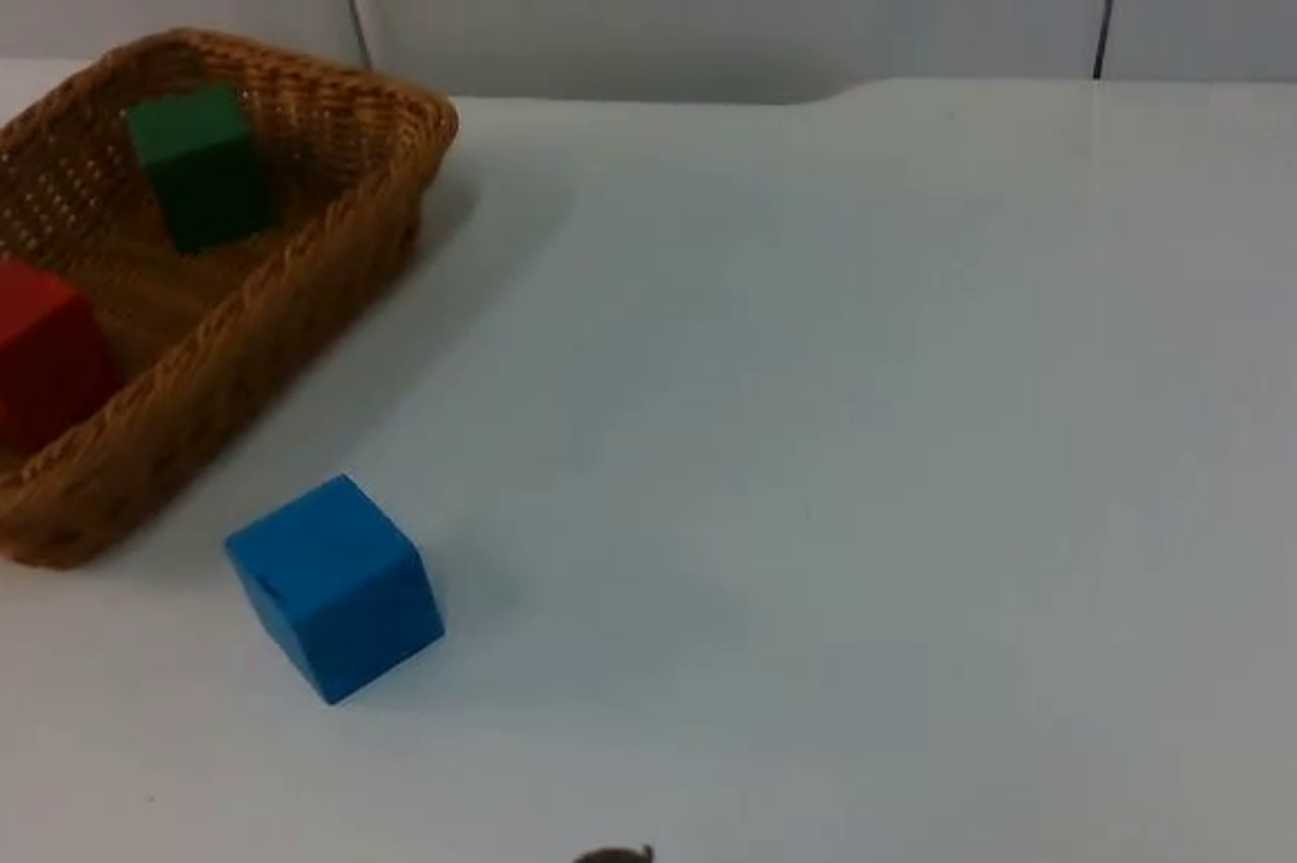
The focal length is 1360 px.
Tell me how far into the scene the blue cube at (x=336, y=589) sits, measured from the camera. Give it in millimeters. Approx. 452 mm.
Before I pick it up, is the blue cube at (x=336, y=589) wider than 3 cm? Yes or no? Yes.
